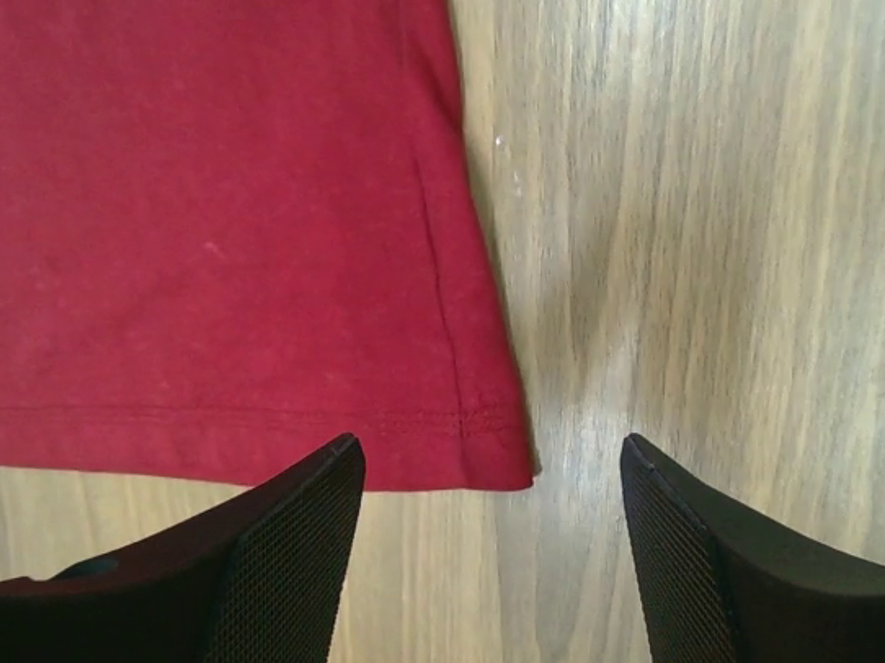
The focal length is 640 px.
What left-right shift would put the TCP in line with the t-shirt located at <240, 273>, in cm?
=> 8.9cm left, more or less.
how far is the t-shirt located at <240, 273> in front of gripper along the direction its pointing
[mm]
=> 85mm from the fingertips.
